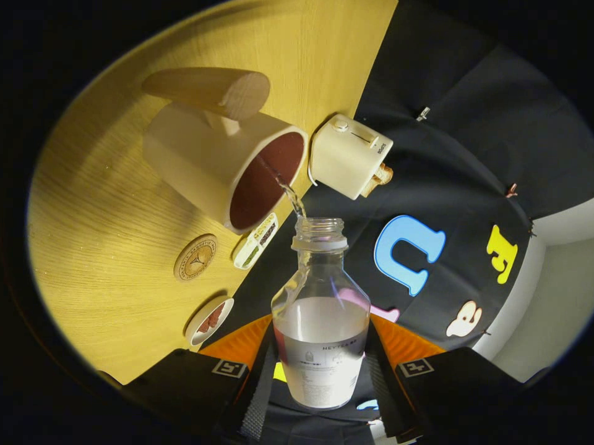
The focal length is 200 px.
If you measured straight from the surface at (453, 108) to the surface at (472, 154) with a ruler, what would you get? About 36.9 centimeters apart.
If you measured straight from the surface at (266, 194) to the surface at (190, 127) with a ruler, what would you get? About 8.0 centimeters apart.
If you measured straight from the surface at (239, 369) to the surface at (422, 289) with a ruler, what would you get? About 88.3 centimeters apart.
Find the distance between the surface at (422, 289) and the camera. About 69.9 centimeters.
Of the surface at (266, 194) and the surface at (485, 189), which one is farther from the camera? Probably the surface at (485, 189).
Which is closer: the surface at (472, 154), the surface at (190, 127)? The surface at (190, 127) is closest.
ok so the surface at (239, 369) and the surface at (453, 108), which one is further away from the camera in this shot Probably the surface at (453, 108).
